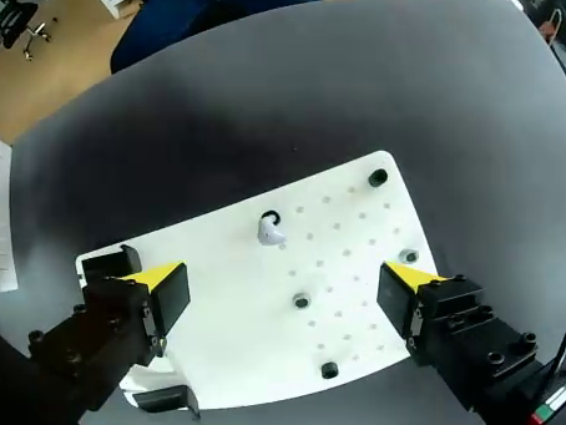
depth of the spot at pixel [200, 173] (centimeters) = 20
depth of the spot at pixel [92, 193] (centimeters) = 21
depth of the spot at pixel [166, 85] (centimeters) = 22
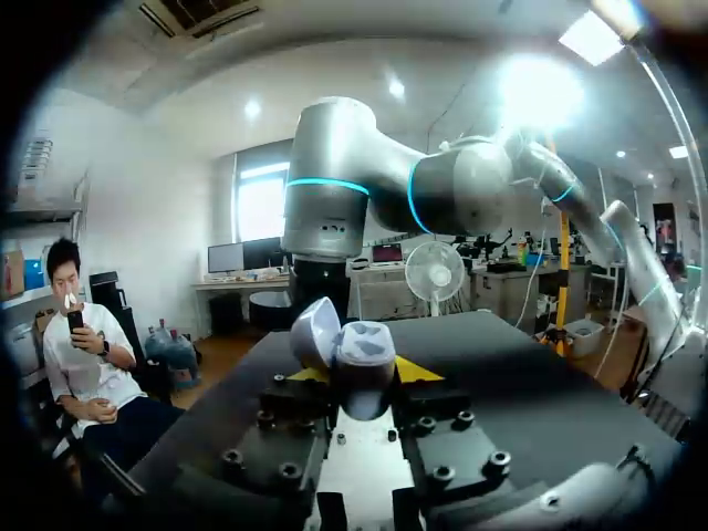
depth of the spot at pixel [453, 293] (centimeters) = 120
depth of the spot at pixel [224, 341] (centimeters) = 232
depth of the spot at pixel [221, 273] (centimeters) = 256
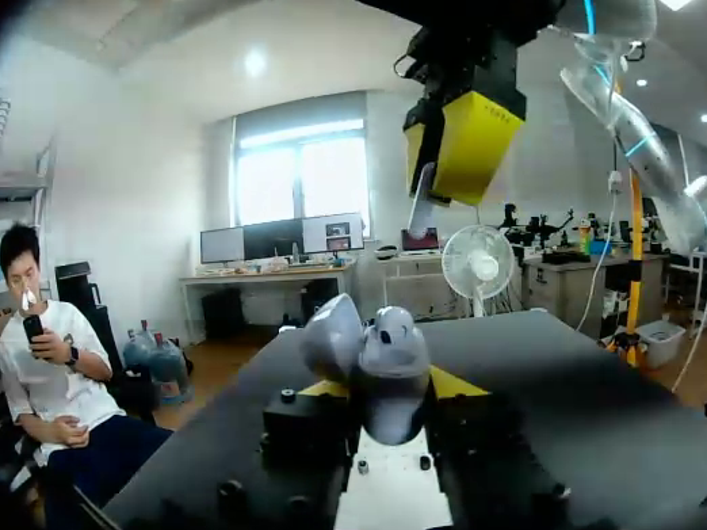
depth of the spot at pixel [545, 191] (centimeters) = 242
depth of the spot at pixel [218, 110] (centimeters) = 263
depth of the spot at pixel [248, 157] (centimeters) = 307
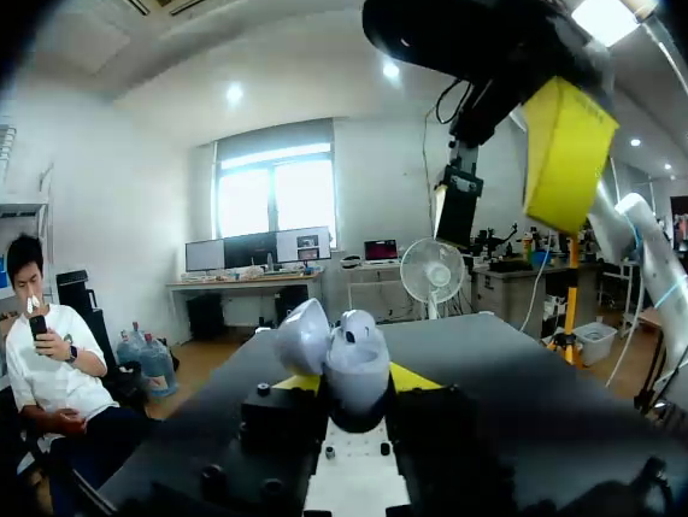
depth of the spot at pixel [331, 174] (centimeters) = 285
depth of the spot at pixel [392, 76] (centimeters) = 205
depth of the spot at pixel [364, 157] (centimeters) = 277
